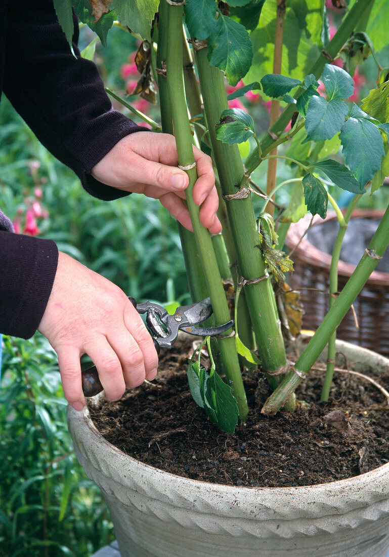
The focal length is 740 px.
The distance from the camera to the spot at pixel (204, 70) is 34.4in.
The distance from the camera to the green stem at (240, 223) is 35.8in.
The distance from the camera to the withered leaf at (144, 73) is 40.2in.
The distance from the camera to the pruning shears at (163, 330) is 35.3in.
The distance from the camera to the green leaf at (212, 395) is 35.3in.
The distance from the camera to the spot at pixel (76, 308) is 31.4in.
